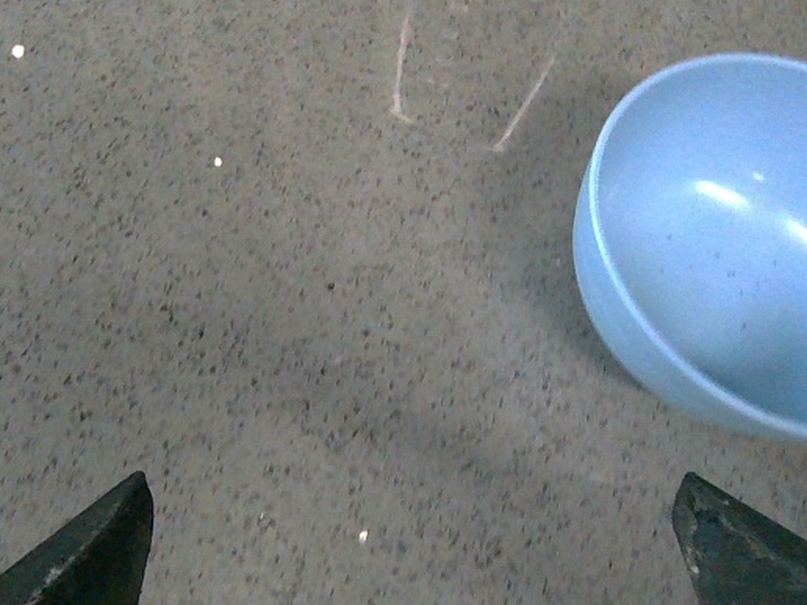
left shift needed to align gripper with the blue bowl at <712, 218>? no
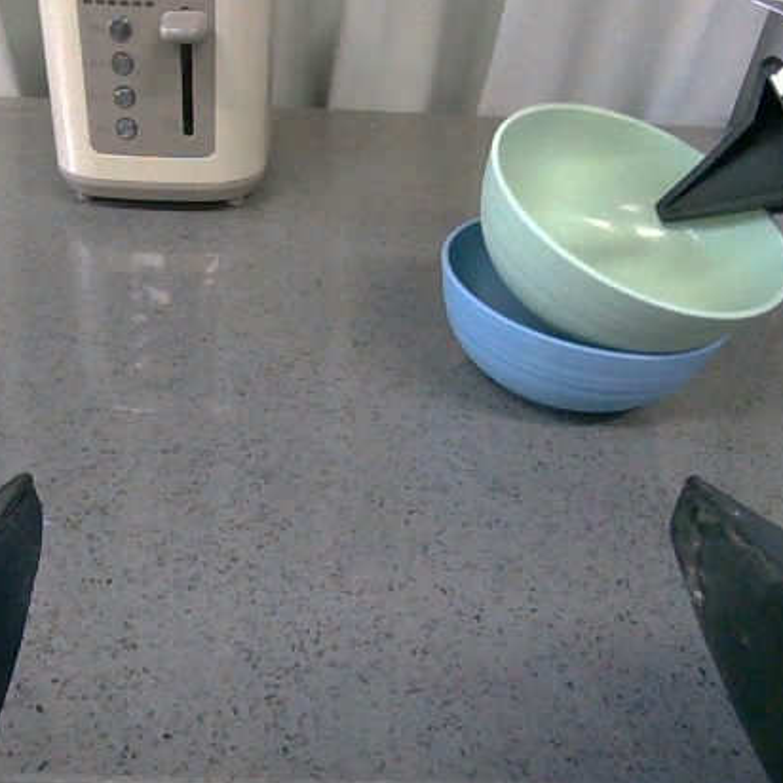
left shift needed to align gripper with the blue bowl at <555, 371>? no
